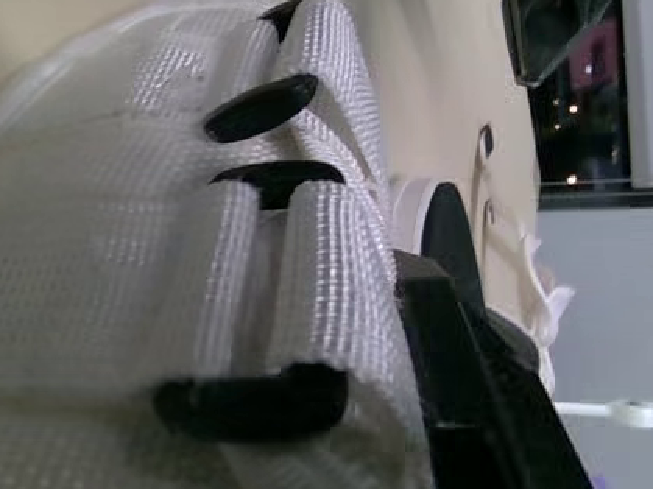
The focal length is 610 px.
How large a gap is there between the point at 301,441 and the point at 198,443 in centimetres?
1.2

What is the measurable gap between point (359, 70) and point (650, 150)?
1085 millimetres

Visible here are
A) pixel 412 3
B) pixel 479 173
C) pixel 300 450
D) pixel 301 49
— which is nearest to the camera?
pixel 300 450

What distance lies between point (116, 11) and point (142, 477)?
0.330 ft

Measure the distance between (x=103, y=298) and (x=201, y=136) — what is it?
0.025 meters

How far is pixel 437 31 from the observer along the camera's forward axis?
14.31 inches

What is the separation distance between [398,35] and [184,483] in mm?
270

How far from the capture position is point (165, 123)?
84 millimetres

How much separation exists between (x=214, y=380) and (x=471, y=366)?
0.029 m

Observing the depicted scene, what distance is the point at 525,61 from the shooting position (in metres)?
0.157

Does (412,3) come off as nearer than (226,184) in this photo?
No

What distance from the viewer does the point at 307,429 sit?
62 mm

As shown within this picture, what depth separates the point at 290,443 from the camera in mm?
63

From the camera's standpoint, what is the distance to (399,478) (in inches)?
2.44

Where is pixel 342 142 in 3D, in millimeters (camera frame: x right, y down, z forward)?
(2, -14, 82)

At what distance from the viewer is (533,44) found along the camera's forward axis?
157mm

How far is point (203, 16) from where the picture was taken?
115mm

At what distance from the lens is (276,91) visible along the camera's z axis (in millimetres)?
81

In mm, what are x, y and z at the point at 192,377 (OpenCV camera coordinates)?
(-14, 14, 64)

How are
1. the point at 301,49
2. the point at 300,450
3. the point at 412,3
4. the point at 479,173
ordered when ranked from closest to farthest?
1. the point at 300,450
2. the point at 301,49
3. the point at 412,3
4. the point at 479,173

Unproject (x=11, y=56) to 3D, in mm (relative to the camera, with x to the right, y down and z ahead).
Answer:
(-56, -33, 104)

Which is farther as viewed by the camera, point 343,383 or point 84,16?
point 84,16

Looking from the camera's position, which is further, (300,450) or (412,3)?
(412,3)
